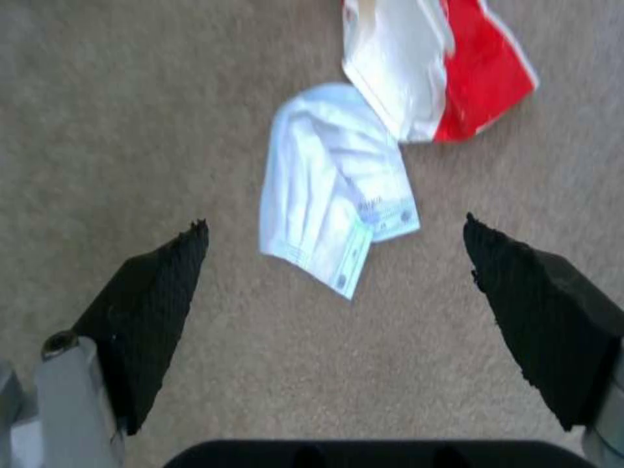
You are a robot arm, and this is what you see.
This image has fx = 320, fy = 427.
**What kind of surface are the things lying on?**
They are lying on a plain, brownish-grey floor that looks like carpet.

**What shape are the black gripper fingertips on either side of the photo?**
Tapered, coming to a point

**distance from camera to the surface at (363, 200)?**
~8.8 inches

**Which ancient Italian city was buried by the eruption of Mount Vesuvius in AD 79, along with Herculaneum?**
Pompeii

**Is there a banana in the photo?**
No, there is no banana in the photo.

